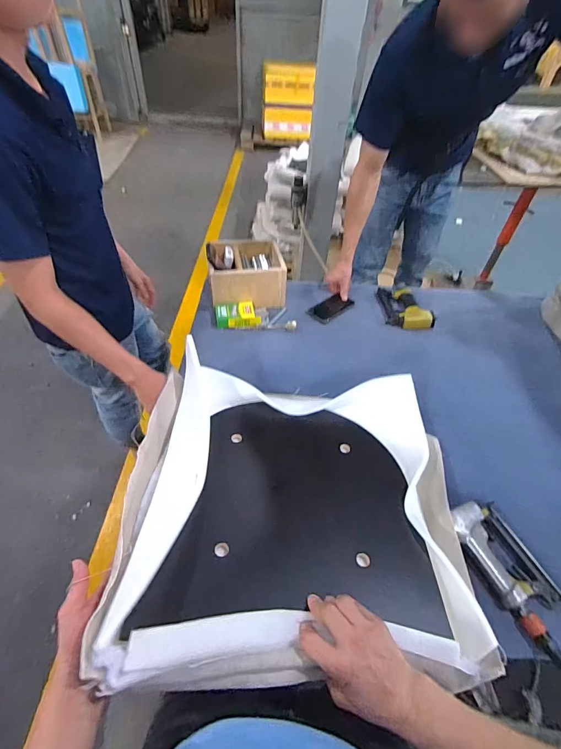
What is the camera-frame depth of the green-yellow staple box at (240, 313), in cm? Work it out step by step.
Opposite edges: (215, 322), (260, 317)
Physical size parallel to the image plane ≈ 13.4 cm
Apparent size = √((260 - 215)² + (322 - 317)²) = 45 px
Focal length ≈ 360 px
Depth = focal length × physical size / apparent size = 360 × 13.4 / 45 = 107.2 cm
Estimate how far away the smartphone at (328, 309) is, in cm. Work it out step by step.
Opposite edges: (314, 320), (349, 298)
Physical size parallel to the image plane ≈ 13.0 cm
Apparent size = √((349 - 314)² + (320 - 298)²) = 41 px
Depth = focal length × physical size / apparent size = 360 × 13.0 / 41 = 114.1 cm
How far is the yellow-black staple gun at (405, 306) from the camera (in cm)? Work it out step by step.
Opposite edges: (377, 288), (433, 327)
Physical size parallel to the image plane ≈ 21.3 cm
Apparent size = √((433 - 377)² + (327 - 288)²) = 68 px
Depth = focal length × physical size / apparent size = 360 × 21.3 / 68 = 112.8 cm
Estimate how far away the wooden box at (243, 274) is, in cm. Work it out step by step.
Opposite edges: (208, 274), (287, 274)
Physical size parallel to the image plane ≈ 24.4 cm
Apparent size = 287 - 208 = 79 px
Depth = focal length × physical size / apparent size = 360 × 24.4 / 79 = 111.2 cm
